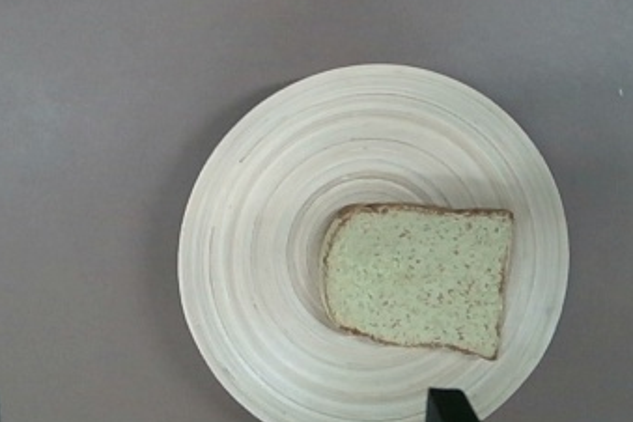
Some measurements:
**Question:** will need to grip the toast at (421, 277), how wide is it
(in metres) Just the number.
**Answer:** 0.142

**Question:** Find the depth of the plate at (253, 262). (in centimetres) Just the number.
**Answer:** 56.7

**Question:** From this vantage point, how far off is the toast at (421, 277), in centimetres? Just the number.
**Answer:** 56.1

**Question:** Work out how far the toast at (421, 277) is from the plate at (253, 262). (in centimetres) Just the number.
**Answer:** 13.1

